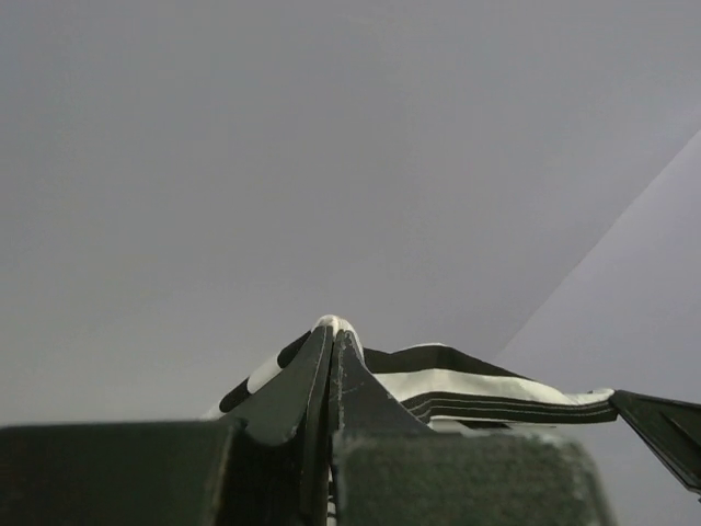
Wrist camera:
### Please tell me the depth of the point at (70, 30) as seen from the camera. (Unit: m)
Roughly 0.326 m.

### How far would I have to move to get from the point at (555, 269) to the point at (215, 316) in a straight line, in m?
Roughly 0.617 m.

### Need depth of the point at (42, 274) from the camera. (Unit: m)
Roughly 0.443 m.

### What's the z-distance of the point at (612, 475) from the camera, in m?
Roughly 0.714 m.

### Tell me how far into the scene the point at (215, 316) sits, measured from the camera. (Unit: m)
Roughly 0.567 m.

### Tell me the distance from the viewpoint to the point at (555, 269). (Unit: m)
Roughly 0.806 m.

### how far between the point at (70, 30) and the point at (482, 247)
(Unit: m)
Roughly 0.573 m.

